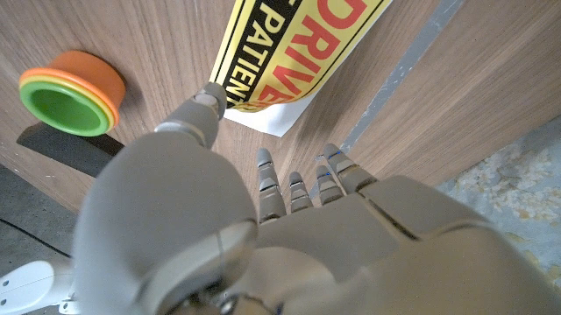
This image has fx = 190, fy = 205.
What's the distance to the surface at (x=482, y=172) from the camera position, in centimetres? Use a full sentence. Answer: The surface at (x=482, y=172) appears at a camera distance of 33.1 centimetres.
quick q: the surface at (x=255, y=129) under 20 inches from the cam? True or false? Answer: true
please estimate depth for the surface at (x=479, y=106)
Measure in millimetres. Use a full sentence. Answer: The surface at (x=479, y=106) has a depth from the camera of 242 millimetres.
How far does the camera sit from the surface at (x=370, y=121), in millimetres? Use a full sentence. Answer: In camera coordinates, the surface at (x=370, y=121) has a depth of 250 millimetres.
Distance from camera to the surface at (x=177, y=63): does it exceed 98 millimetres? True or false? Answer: true
